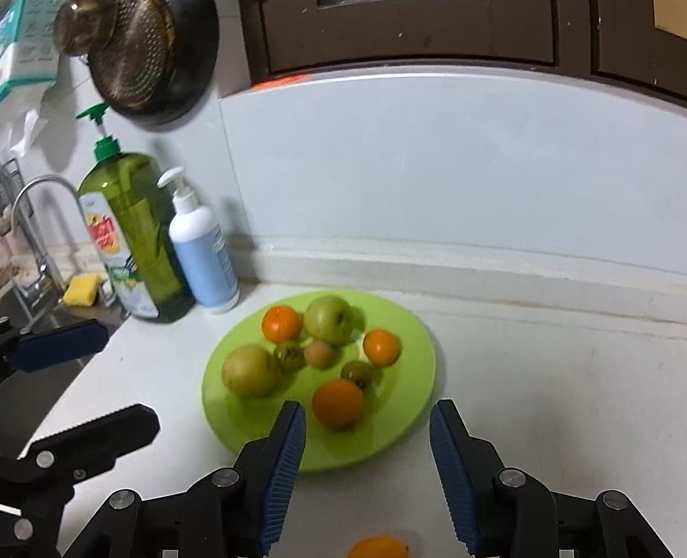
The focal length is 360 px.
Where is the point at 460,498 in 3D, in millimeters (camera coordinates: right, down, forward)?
(28, 53, 72)

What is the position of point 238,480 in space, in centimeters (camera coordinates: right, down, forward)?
(-2.5, 4.6, 7.2)

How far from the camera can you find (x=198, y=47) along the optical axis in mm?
308

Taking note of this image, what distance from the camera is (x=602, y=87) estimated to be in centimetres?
25.7

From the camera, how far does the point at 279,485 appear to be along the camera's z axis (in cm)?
7.8

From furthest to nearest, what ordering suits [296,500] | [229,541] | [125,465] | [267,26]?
[267,26], [125,465], [296,500], [229,541]

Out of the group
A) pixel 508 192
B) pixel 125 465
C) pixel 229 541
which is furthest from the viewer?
pixel 508 192

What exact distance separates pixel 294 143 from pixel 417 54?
0.557ft

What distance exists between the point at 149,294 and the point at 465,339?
0.374 metres

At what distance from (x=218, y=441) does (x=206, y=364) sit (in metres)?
0.082

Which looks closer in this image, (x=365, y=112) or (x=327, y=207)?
(x=365, y=112)

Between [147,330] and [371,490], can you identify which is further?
[147,330]

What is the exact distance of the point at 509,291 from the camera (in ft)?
1.230

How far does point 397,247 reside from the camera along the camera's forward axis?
0.410 meters

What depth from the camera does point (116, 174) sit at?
13.42 inches

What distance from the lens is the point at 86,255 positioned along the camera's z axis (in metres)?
0.627

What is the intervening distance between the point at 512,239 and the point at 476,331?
108mm

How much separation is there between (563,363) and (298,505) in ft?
0.898

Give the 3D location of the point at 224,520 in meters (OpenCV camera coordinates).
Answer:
(-0.026, 0.050, 0.061)

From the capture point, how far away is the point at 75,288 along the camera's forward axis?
1.834 feet

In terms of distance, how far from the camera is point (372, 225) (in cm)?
40.6

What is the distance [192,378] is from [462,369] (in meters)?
0.278
